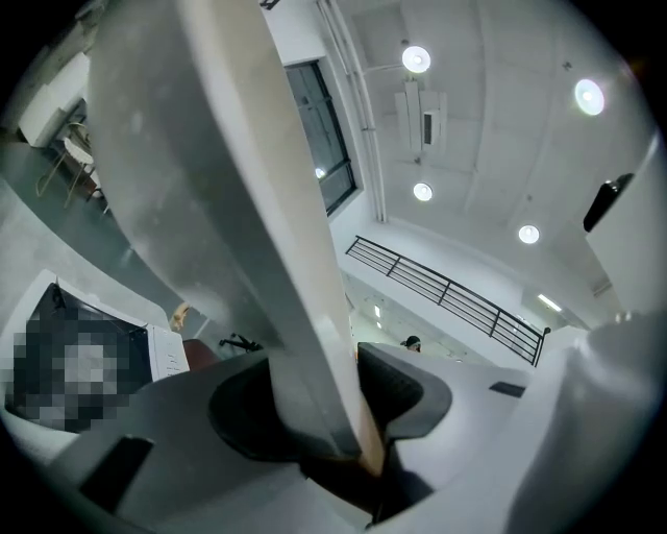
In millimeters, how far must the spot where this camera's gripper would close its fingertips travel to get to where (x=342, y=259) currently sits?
4535

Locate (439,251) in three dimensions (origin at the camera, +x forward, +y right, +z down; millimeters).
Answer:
(3832, 3006, -416)

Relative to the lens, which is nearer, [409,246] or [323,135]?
[323,135]

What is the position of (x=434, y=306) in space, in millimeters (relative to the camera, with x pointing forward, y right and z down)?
(3246, 2430, 921)

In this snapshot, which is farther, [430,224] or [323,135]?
[430,224]

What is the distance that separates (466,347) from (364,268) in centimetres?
320.2

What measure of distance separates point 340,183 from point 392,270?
8.927 feet

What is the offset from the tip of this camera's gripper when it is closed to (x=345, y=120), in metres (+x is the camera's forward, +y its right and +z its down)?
(2.613, 0.326, -3.293)

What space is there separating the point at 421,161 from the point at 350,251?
320.2cm

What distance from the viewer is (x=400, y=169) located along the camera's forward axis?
3825 mm

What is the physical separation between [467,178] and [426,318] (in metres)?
3.409

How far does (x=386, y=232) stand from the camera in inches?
185.63

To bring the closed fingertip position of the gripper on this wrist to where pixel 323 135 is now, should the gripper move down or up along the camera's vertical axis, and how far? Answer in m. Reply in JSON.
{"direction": "up", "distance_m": 2.962}

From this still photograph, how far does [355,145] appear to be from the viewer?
124.52 inches

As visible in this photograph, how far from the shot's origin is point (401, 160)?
3.592 metres

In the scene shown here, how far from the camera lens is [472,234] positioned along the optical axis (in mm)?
3421

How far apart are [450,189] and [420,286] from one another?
261.9 cm

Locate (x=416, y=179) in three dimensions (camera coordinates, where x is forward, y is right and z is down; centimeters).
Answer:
(373.4, 239.0, -242.4)

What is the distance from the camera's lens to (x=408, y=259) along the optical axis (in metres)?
3.961

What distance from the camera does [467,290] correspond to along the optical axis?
9.897 feet

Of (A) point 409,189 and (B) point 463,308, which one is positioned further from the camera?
(A) point 409,189

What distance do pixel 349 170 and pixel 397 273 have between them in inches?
120.98

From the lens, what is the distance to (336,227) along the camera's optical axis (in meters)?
4.042

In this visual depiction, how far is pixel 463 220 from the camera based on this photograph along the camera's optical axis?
3.421 metres
